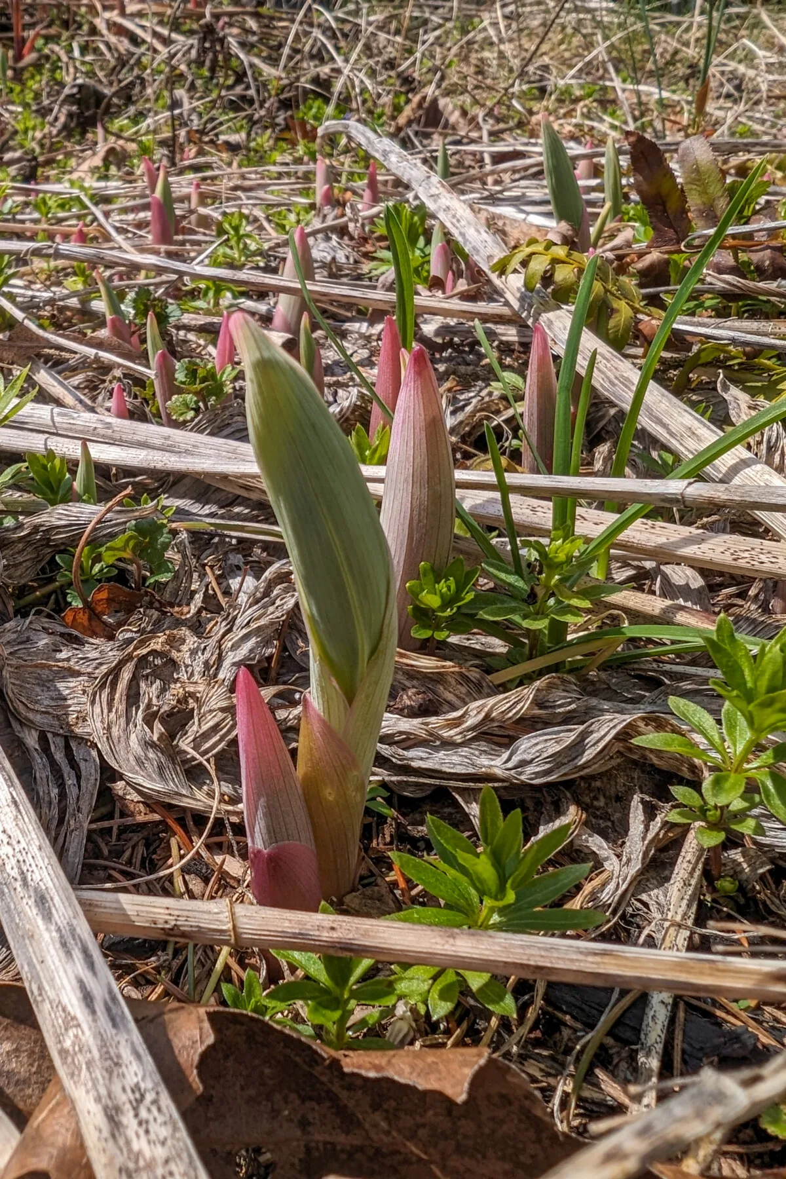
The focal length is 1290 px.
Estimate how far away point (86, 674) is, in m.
0.386
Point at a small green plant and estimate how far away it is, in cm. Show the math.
Position in the image: (495, 876)
Edges: (393, 862), (604, 916)
Apparent size = √((604 - 393)² + (916 - 862)²) = 218 px
Real size ≈ 4.9 cm
Depth = focal length · real size / apparent size = 1290 · 4.9 / 218 = 29.0 cm
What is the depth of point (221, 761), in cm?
36.8
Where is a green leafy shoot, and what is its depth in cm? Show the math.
Position in the image: (668, 324)
Edges: (607, 508), (762, 159)
Apparent size = √((762 - 607)² + (508 - 159)²) = 382 px
Real size ≈ 10.9 cm
Depth = focal length · real size / apparent size = 1290 · 10.9 / 382 = 36.8 cm
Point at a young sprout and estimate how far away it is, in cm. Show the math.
Position in the image: (417, 483)
Edges: (410, 646), (422, 347)
Apparent size = √((422 - 410)² + (646 - 347)²) = 299 px
Real size ≈ 8.1 cm
Depth = focal length · real size / apparent size = 1290 · 8.1 / 299 = 34.9 cm
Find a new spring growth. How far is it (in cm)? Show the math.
Position in the image: (325, 589)
Edges: (240, 312), (349, 887)
Apparent size = √((349 - 240)² + (887 - 312)²) = 585 px
Real size ≈ 12.7 cm
Depth = focal length · real size / apparent size = 1290 · 12.7 / 585 = 28.0 cm
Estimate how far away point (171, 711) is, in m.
0.377
